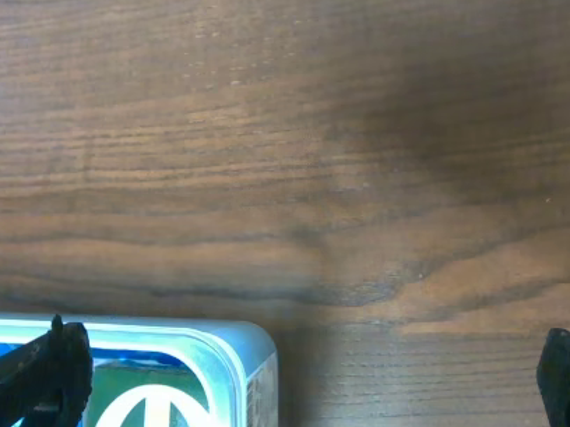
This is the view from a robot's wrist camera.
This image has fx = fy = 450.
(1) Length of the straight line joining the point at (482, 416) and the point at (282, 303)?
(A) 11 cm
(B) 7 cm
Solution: (A) 11 cm
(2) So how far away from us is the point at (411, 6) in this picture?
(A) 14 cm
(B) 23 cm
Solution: (B) 23 cm
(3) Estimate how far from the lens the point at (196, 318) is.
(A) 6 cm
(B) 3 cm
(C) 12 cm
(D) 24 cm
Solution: (D) 24 cm
